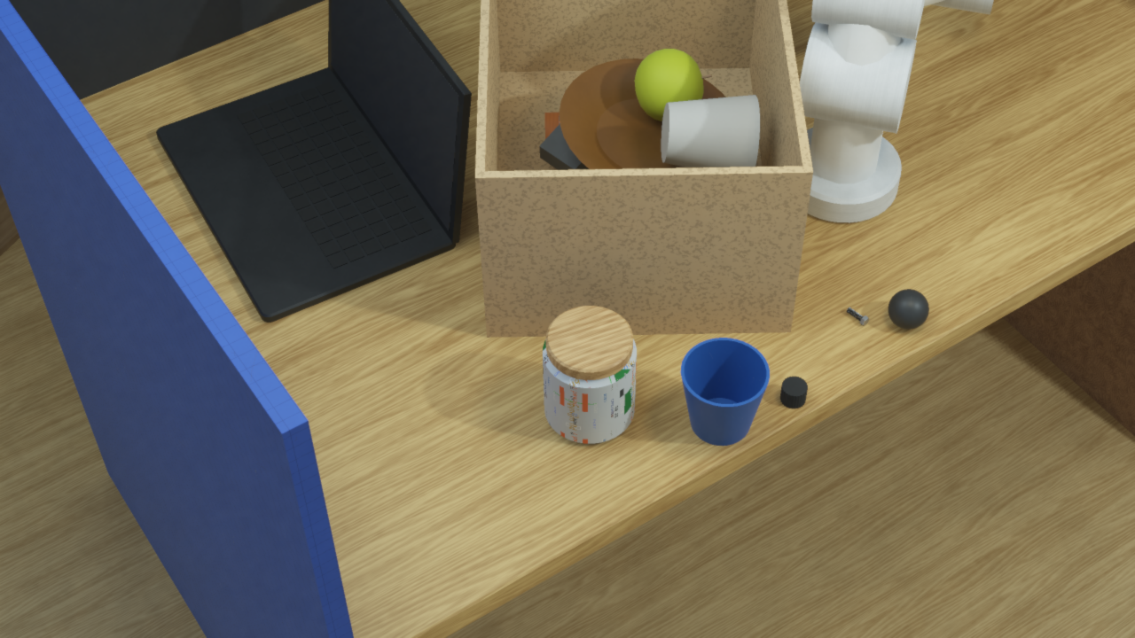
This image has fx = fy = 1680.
**Of the surface at [597, 40] and the cup @ [724, 383], which lies nearer to the camera? Tell me briefly.**
Looks like the cup @ [724, 383].

**Of the jar @ [589, 374] and the surface at [773, 458], which lies nearer to the camera? Tell me briefly.**
Looks like the jar @ [589, 374].

**How far is the jar @ [589, 374] located from the cap @ [794, 392]? Answer in m. No need to be exact. Tell me briefly.**
0.2 metres

**Determine the distance from the ball @ [908, 308] to the cup @ [724, 383]. Answer in m. No need to be exact. Answer in a sentence.**
That's roughly 0.2 metres.

**What's the depth to the cap @ [794, 392]? Answer in m. No need to be exact. Answer in a sentence.**
The camera is 1.6 metres from the cap @ [794, 392].

**How far into the scene is the surface at [549, 568], counting from the camera? Answer in m. No need to be exact. Tell me briefly.**
Looks like 1.5 metres.

**Depth to the ball @ [908, 308], please. Answer in m. No need to be exact. Answer in a sentence.**
I'd say 1.6 metres.

